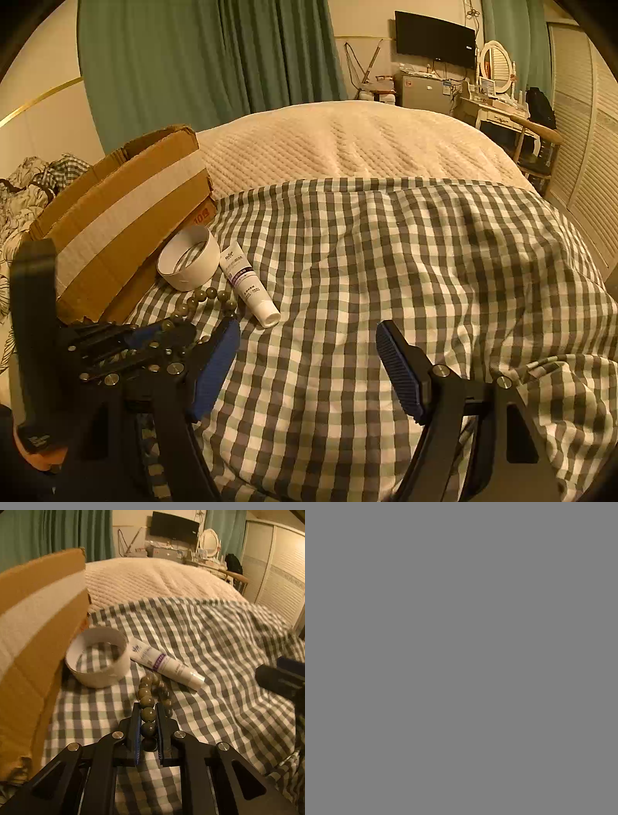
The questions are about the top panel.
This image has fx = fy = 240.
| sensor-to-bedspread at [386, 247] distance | 21.8 centimetres. |
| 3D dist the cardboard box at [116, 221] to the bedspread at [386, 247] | 27.8 centimetres. |
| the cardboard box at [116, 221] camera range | 18.6 centimetres. |
